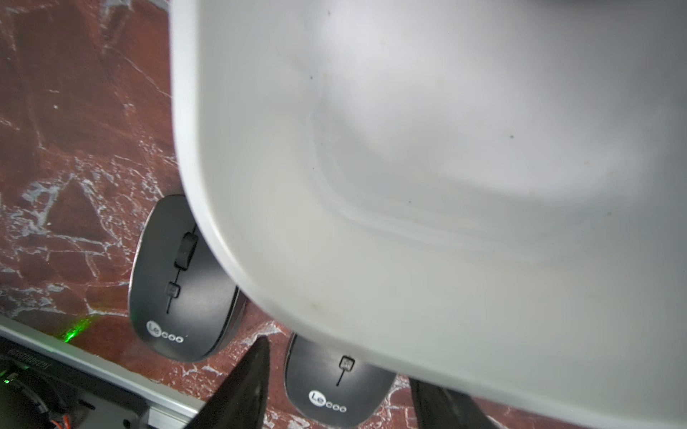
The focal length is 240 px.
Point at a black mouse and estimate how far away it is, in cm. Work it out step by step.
Location: (187, 301)
Edges: (142, 234), (213, 353)
Size in the image = sqrt((213 - 142)^2 + (353 - 234)^2) = 139 px
True size ≈ 6.8 cm
Distance = focal length * true size / size in the image = 240 * 6.8 / 139 = 11.7 cm
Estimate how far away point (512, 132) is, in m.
0.101
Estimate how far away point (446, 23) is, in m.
0.093
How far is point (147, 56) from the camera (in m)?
0.113
